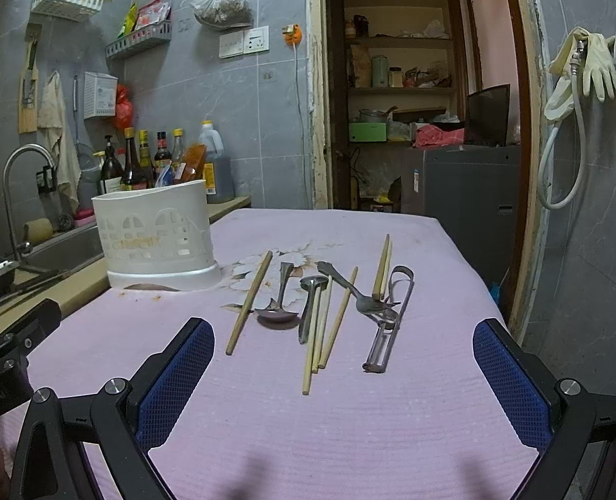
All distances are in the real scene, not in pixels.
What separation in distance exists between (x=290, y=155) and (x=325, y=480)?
2.888ft

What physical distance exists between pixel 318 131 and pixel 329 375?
31.27 inches

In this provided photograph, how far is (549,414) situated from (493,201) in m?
1.348

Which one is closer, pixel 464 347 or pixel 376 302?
pixel 464 347

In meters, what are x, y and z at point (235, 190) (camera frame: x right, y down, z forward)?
(-0.238, -0.191, 0.978)

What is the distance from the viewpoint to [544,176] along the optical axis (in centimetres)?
69.0

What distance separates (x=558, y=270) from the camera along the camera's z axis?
79.3 centimetres

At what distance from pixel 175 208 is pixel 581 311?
106.0cm

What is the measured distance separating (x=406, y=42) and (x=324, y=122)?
1.513m

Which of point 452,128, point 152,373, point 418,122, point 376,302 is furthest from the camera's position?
point 418,122

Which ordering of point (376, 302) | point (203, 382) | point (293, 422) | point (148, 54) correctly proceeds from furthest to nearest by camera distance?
point (148, 54) → point (376, 302) → point (203, 382) → point (293, 422)

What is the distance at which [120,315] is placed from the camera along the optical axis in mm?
310

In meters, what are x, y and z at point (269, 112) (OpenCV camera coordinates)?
(-0.125, -0.416, 0.874)

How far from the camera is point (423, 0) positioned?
1.564 m

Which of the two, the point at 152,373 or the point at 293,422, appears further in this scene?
the point at 293,422

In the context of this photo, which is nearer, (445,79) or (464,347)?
(464,347)

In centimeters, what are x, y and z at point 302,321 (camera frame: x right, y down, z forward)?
(-0.6, 7.0, 29.7)

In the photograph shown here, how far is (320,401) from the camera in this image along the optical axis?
0.637 ft

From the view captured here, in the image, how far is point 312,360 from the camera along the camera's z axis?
23.7 centimetres

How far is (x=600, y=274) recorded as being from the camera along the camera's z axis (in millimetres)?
569

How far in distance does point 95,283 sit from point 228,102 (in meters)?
0.716

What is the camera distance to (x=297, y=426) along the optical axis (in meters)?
0.174

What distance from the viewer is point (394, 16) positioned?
1711 mm
